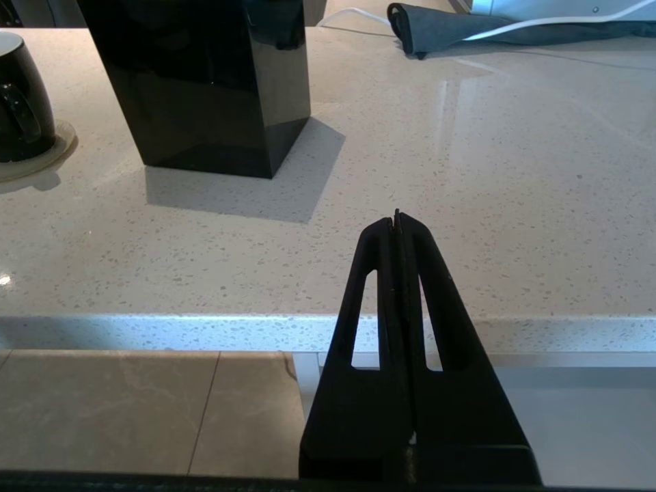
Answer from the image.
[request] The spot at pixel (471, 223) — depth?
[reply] Estimated at 34.6 centimeters.
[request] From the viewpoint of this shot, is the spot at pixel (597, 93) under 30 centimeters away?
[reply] nope
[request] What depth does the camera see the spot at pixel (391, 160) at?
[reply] Roughly 41.6 centimeters.
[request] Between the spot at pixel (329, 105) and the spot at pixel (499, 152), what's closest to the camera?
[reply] Closer: the spot at pixel (499, 152)
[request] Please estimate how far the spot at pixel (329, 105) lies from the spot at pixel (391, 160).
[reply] Just about 13.3 centimeters.
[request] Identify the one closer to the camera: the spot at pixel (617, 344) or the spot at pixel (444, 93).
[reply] The closer one is the spot at pixel (617, 344).
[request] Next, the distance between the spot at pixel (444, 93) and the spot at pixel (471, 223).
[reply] Around 24.3 centimeters, point to point.
